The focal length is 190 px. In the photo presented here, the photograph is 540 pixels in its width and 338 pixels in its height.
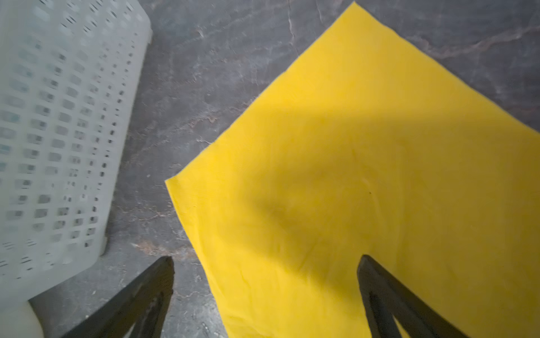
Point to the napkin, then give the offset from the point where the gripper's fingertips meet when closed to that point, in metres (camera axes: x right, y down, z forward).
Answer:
(350,175), offset (0.053, -0.042, 0.022)

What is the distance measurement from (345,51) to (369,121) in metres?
0.051

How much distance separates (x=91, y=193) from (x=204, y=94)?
0.149 metres

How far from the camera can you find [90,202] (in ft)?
0.626

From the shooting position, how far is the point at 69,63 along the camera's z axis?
160mm

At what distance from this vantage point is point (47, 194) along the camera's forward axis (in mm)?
156

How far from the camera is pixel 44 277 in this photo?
0.532ft

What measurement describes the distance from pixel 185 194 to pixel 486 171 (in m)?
0.197

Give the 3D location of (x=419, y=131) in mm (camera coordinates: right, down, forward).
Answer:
(86, -16, 105)

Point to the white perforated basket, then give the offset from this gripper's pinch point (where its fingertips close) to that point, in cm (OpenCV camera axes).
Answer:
(58, 117), offset (-17.0, -8.5, 6.2)

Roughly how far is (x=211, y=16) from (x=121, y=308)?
0.756 feet

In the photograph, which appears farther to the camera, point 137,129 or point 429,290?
point 137,129

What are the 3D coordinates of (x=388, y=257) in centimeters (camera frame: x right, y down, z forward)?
(6.6, 4.8, 10.2)

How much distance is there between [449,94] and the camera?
102mm

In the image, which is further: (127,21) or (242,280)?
(127,21)

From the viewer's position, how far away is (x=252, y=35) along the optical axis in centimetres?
16.9

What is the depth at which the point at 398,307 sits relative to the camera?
0.068 metres

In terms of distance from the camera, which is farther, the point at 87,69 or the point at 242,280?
the point at 87,69

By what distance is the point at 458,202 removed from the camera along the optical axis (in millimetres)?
94
